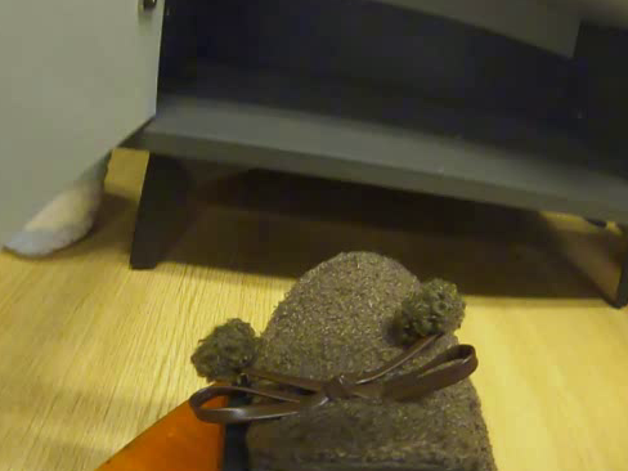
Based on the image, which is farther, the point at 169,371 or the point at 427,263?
the point at 427,263

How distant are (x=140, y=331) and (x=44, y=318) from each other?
69 mm

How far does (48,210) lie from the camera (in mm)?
252

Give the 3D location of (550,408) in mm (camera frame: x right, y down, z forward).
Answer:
(183, 151, 250)

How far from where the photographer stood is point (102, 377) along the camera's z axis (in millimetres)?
207

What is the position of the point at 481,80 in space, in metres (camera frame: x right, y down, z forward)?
(0.222, -0.217, 0.463)

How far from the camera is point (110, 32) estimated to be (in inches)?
5.53

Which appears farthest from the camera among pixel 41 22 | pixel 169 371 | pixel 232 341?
pixel 169 371

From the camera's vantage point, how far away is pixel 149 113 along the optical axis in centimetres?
21.8

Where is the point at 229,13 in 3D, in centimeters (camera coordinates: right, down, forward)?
(-9.0, -29.0, 40.4)

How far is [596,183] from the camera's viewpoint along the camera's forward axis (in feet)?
0.997

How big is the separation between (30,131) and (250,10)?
0.393m

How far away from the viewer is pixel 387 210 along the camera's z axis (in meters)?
0.448

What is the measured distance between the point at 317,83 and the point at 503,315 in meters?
0.321

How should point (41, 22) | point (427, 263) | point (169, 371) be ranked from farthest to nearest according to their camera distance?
point (427, 263) > point (169, 371) > point (41, 22)

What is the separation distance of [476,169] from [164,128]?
0.210 meters

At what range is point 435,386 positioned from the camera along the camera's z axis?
11.4cm

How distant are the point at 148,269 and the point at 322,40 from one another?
35.3 centimetres

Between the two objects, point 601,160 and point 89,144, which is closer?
point 89,144

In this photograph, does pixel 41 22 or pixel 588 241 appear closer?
pixel 41 22

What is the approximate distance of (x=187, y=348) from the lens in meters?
0.245

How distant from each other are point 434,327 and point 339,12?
1.389 feet

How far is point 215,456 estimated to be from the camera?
9.4 centimetres
